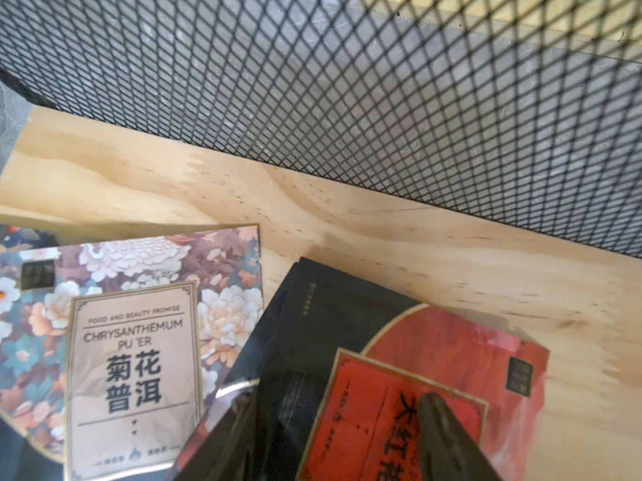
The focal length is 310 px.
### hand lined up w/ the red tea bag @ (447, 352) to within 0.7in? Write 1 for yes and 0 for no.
0

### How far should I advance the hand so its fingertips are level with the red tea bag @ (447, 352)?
0.8cm

